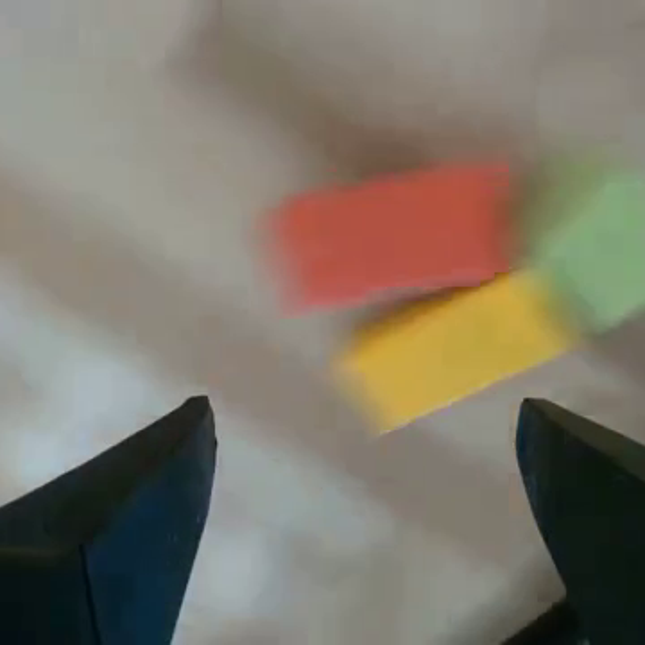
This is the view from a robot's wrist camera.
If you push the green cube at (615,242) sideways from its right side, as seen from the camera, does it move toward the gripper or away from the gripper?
Toward the gripper.
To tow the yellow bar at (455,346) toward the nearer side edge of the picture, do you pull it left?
No.
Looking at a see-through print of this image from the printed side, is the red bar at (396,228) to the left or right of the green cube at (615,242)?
Left.
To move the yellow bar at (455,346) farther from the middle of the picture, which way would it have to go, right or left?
Right.
